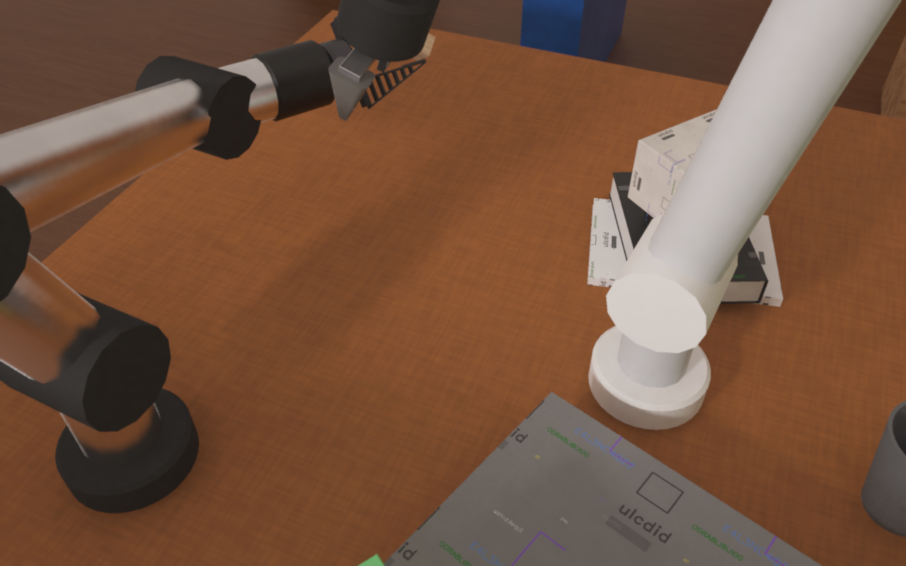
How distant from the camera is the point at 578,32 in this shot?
1919 mm

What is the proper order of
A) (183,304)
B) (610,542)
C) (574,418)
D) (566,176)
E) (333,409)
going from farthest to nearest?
(566,176) > (183,304) > (333,409) > (574,418) > (610,542)

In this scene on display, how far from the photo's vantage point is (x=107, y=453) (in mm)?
618

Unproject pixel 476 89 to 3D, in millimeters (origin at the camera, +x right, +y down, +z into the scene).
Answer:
(32, -273, 1110)

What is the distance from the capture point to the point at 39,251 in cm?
176.9

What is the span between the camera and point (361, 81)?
605mm

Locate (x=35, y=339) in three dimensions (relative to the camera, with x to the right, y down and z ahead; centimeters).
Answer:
(-26.6, 3.6, 50.1)

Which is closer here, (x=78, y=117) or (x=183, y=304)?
(x=78, y=117)

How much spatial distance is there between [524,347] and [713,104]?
0.526 metres

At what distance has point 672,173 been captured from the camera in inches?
28.97

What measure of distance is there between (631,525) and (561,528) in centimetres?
5.1

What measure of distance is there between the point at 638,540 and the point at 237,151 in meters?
0.522

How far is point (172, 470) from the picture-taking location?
0.639 metres

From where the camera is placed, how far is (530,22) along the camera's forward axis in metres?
1.952

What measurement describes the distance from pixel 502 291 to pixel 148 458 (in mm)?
376

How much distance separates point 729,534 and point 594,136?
59.1 cm

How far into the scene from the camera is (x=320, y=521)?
63.5 centimetres

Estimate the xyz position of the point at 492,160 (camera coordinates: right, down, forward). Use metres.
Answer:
(0.050, -0.154, 0.988)

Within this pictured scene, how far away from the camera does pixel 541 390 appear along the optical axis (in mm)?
729

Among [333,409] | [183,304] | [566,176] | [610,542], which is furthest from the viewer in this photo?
[566,176]

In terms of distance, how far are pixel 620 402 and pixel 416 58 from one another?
475mm

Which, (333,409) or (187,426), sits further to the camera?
(333,409)

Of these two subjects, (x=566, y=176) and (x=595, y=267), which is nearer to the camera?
(x=595, y=267)
